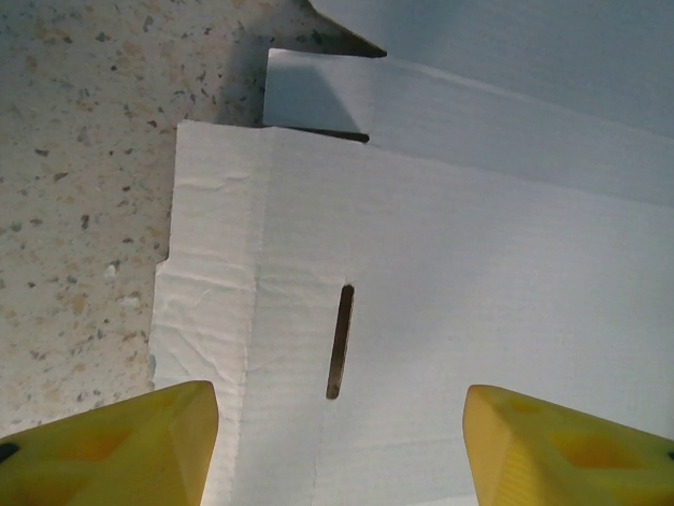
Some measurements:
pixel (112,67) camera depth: 12.2 centimetres
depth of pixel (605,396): 19.2 centimetres
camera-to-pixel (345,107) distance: 13.0 centimetres
